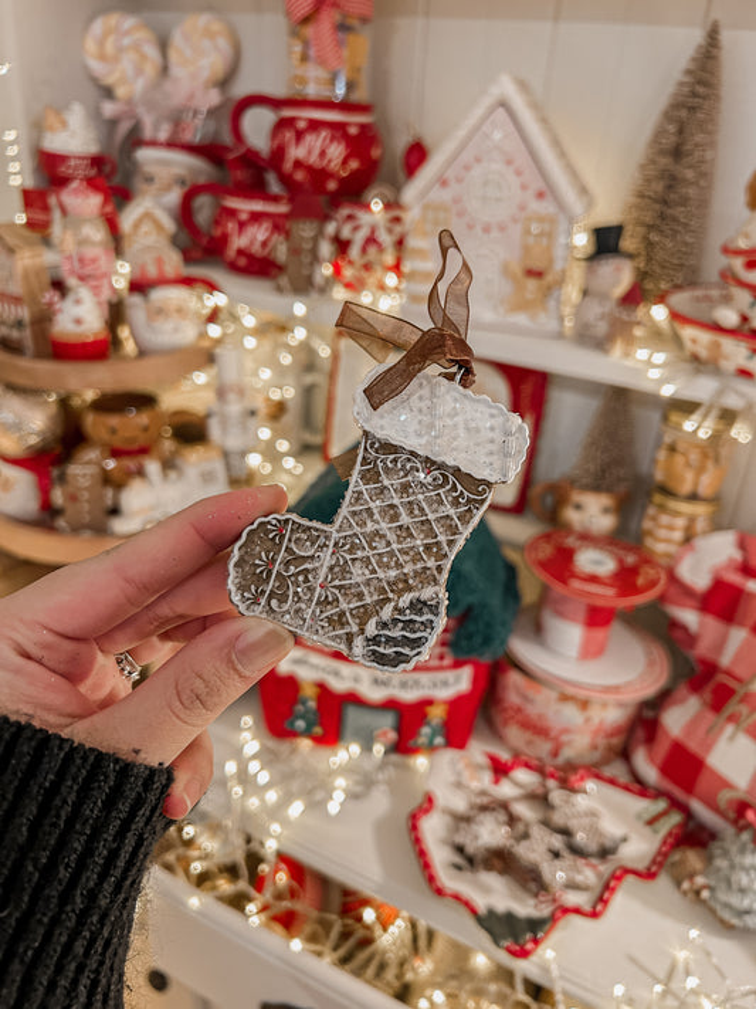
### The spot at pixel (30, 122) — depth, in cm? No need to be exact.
About 94 centimeters.

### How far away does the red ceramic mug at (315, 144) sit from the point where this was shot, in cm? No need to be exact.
The red ceramic mug at (315, 144) sits about 87 centimeters away.

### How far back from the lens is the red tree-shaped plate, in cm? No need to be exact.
Close to 79 centimeters.

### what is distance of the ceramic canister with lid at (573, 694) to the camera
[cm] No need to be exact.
The camera is 81 centimeters from the ceramic canister with lid at (573, 694).

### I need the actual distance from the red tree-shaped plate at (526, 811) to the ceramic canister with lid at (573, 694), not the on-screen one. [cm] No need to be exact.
Estimated: 10 centimeters.

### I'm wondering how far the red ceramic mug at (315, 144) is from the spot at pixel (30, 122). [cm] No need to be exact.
Best guess: 29 centimeters.

